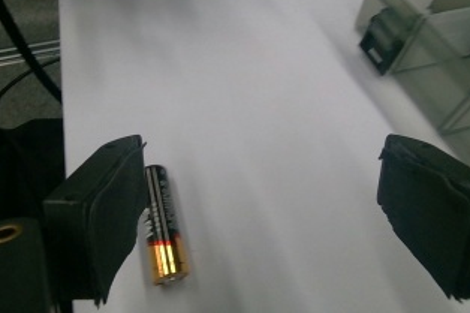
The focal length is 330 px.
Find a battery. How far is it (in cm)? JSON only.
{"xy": [166, 249], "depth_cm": 12.7}
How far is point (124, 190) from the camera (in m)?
0.08
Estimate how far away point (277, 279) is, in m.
0.14
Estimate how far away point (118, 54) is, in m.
0.21
